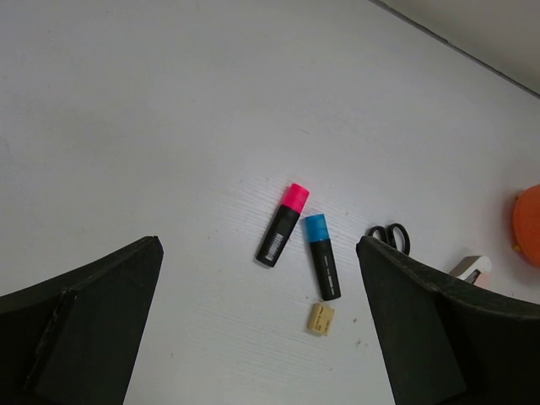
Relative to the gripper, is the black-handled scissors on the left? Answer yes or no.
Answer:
No.
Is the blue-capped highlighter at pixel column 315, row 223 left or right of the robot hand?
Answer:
Right.
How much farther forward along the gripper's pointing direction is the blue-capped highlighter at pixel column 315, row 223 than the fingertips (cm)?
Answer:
About 15.8 cm.
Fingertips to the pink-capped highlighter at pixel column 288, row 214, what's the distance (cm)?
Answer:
About 24.6 cm.
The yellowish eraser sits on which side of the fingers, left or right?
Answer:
Right.
